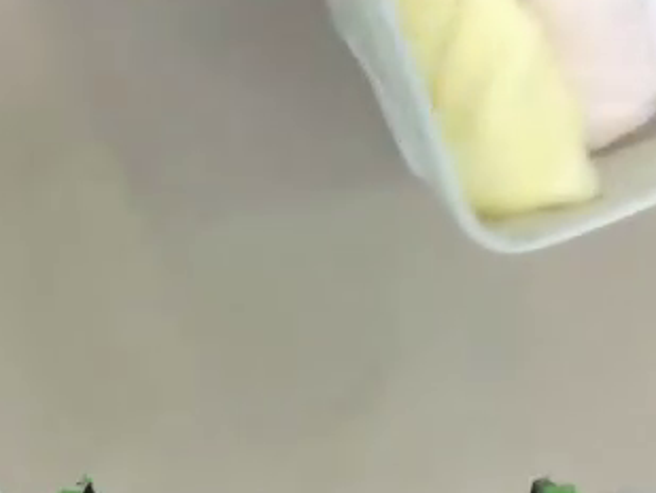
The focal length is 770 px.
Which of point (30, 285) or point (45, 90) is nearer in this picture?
point (45, 90)

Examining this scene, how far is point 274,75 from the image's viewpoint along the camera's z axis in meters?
0.42

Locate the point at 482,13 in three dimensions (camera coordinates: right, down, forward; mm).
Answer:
(70, -105, 333)

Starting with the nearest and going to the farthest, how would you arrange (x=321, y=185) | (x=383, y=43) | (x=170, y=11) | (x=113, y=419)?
1. (x=383, y=43)
2. (x=170, y=11)
3. (x=321, y=185)
4. (x=113, y=419)

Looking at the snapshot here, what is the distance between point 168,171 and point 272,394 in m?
0.16

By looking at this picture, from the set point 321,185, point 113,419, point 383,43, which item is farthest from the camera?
point 113,419

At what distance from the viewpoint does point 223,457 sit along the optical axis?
50.5cm

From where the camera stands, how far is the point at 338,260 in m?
0.47

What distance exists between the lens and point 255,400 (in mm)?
492

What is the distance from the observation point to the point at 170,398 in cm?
48.4

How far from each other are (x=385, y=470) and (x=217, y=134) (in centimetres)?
26.0

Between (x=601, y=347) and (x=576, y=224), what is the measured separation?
221 mm

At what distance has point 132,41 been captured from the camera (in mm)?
406

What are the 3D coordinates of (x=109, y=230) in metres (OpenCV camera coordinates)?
(-0.129, -0.010, 0.442)

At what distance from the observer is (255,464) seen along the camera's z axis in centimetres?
51.0

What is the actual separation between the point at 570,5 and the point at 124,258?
0.938 feet

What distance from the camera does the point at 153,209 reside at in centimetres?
44.1

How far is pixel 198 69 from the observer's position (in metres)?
0.42

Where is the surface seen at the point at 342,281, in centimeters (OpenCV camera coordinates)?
(0.9, 2.1, 47.0)

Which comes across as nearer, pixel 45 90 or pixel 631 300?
pixel 45 90

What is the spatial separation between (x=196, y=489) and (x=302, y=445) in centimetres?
8.2

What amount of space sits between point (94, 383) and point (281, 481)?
146 mm

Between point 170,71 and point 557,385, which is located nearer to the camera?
point 170,71
